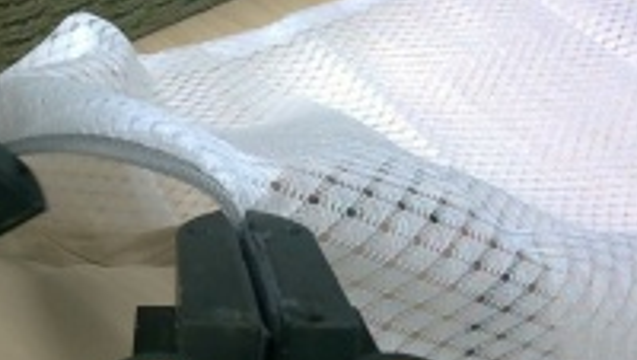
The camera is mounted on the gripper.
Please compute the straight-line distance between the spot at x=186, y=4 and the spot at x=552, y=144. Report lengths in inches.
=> 7.5 in
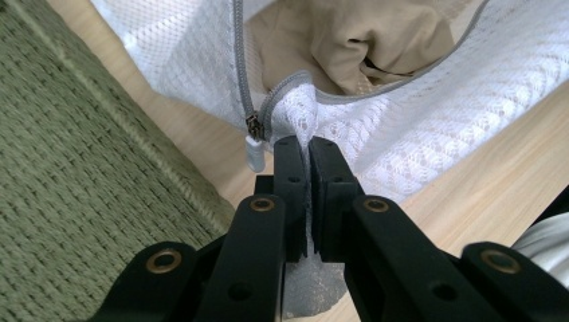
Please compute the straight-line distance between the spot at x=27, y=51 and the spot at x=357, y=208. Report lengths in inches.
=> 13.6 in
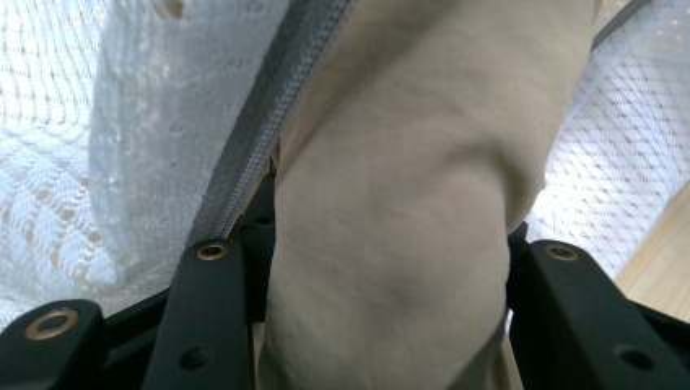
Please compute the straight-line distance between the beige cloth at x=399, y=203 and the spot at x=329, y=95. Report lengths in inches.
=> 1.0 in
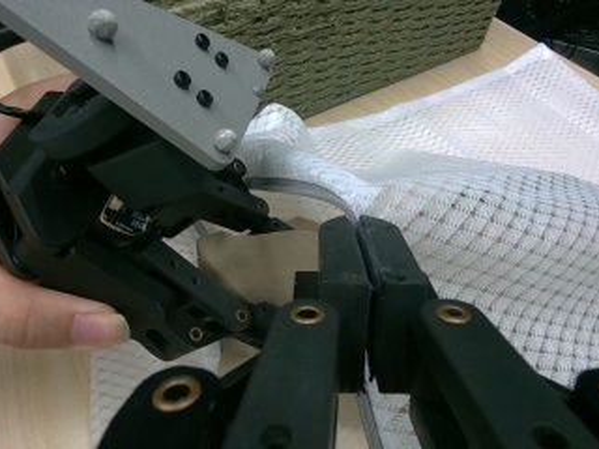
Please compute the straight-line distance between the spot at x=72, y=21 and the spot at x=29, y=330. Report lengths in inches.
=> 3.6 in
